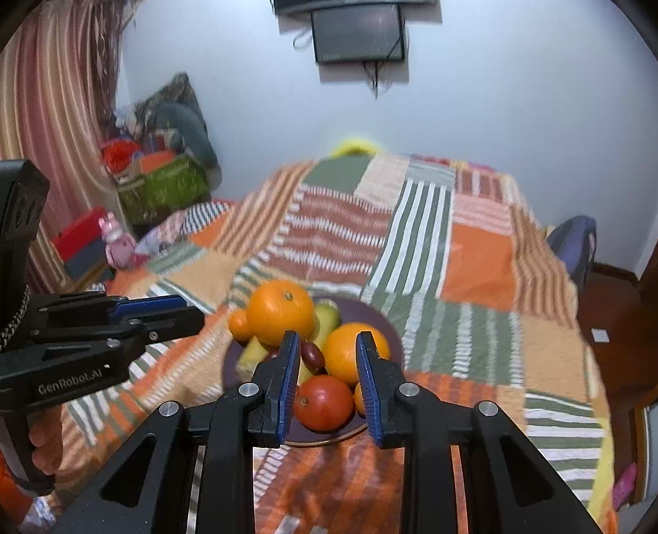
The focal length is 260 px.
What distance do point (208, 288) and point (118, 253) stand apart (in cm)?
68.6

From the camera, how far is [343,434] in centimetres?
18.9

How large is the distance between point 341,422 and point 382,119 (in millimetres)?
1229

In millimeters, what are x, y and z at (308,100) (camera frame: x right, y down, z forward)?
(-95, -815, 1107)

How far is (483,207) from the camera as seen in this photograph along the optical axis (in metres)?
0.443

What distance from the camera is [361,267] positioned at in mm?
394

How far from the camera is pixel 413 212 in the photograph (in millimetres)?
457

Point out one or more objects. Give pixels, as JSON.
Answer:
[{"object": "plate", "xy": [389, 335]}]

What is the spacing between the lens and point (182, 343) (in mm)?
298

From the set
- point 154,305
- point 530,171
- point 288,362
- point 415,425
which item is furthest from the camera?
point 530,171

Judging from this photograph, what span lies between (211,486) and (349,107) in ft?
4.346

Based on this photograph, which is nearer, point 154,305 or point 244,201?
point 154,305

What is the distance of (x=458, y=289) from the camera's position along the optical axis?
33.6cm

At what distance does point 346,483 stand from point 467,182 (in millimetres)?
572

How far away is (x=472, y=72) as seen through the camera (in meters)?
0.789

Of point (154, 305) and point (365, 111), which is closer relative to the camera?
point (154, 305)

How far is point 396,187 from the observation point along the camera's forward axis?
508mm

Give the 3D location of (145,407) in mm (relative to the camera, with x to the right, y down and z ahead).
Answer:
(-209, 158, 215)
